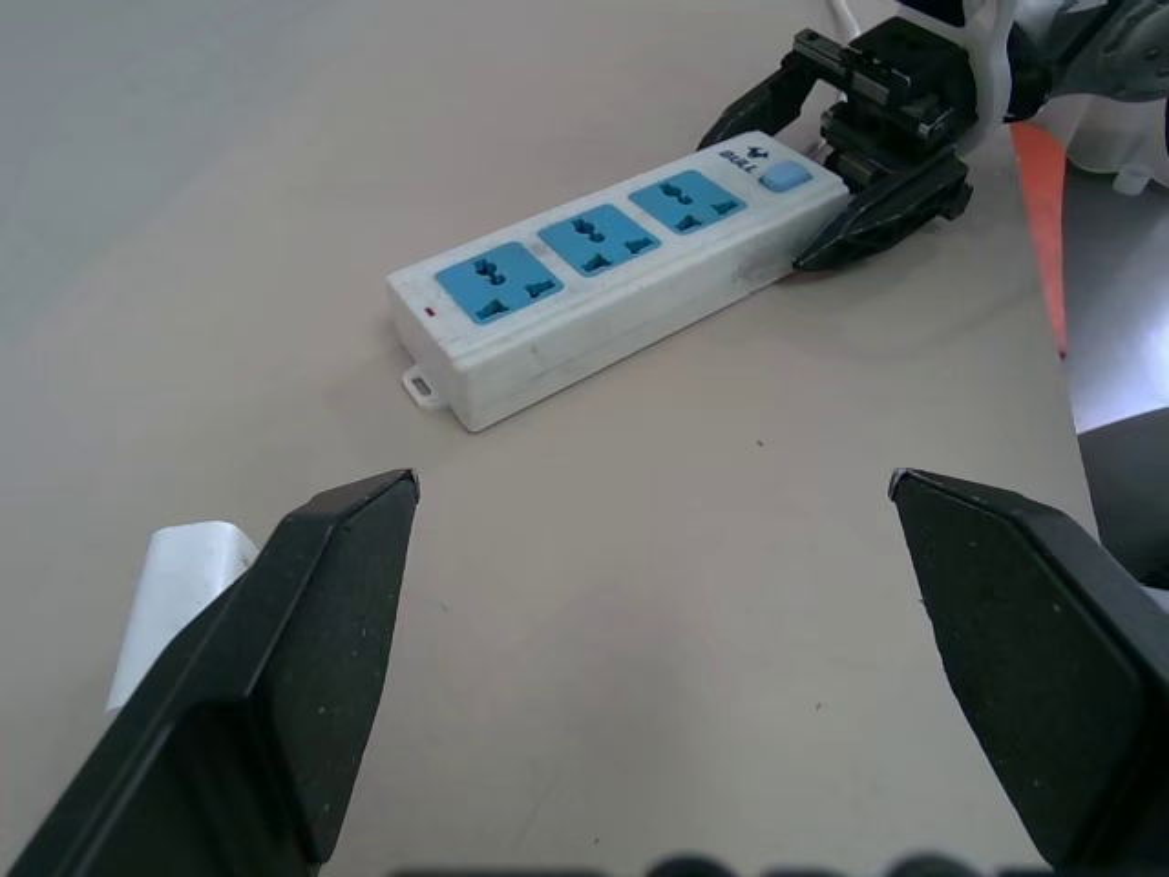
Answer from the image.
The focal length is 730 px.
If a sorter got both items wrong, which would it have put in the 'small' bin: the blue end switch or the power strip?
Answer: the power strip
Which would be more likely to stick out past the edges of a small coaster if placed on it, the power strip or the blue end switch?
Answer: the power strip
